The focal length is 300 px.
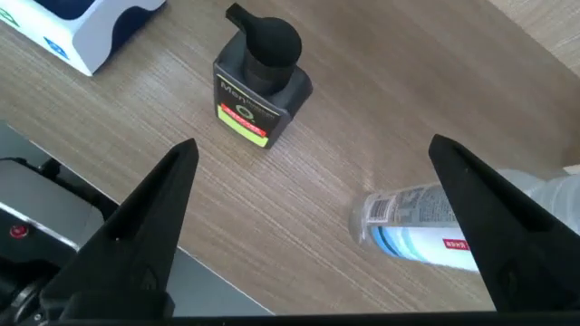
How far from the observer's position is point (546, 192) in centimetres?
13.4

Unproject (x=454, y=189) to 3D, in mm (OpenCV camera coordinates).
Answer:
(59, 10, 105)

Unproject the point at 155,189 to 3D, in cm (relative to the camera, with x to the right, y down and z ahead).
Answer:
(-4.2, 0.9, 9.2)

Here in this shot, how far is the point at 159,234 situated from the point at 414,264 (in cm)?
29.0

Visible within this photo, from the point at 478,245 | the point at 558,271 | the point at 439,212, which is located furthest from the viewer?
the point at 439,212

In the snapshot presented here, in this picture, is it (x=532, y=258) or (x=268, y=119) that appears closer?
(x=532, y=258)

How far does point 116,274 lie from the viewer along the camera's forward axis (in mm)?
65

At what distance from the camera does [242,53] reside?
196mm

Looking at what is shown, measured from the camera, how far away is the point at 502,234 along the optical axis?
0.265ft

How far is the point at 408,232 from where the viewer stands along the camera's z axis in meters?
0.206

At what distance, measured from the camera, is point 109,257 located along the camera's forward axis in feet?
0.226

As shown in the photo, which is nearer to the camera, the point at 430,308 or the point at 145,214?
the point at 145,214

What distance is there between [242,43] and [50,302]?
175mm

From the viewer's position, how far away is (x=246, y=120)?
0.784ft

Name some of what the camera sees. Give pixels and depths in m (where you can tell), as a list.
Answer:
- pump bottle (263, 87): 0.188 m
- water bottle (426, 231)

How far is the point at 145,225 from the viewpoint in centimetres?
7.7

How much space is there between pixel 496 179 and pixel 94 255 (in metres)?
0.112

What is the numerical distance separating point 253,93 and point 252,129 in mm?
59
